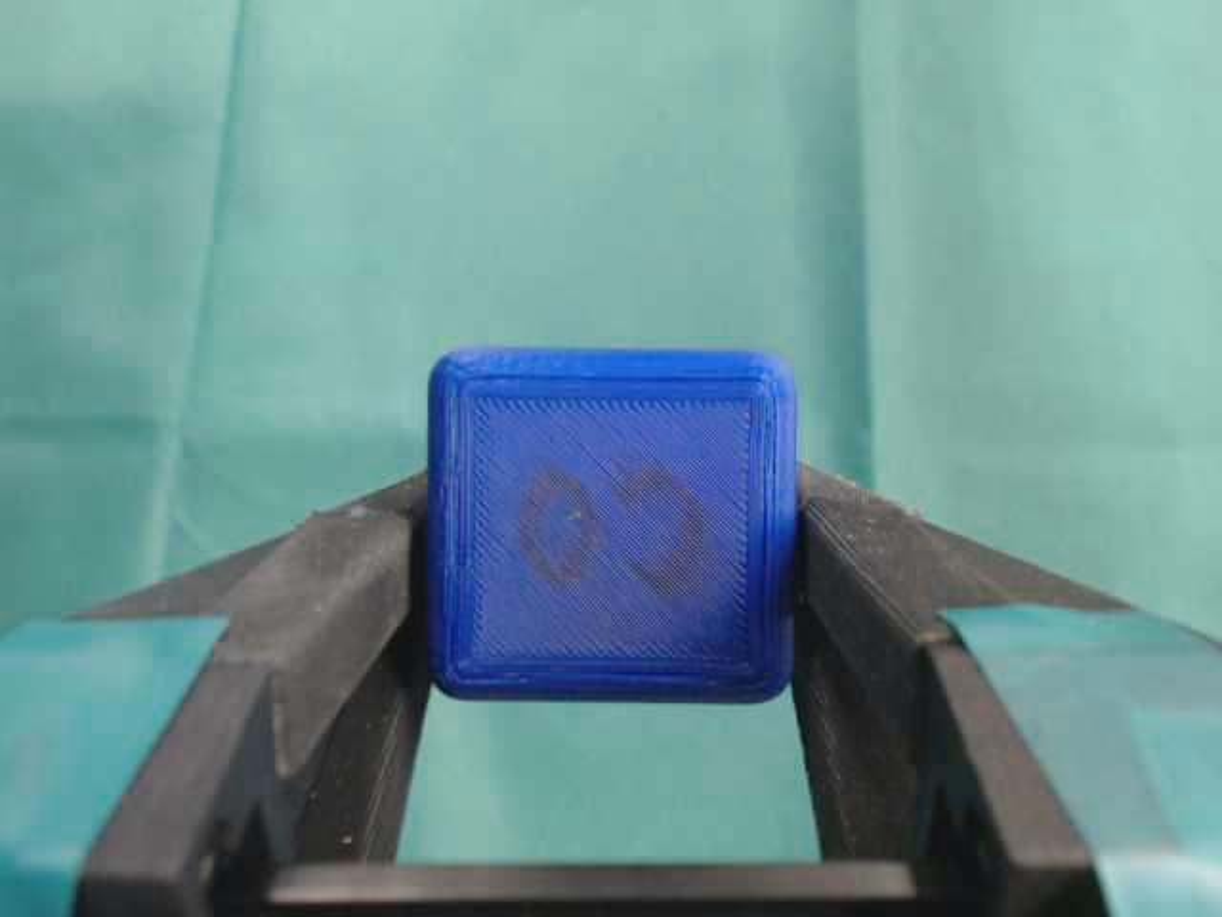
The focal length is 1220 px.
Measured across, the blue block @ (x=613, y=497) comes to 4.2 centimetres.
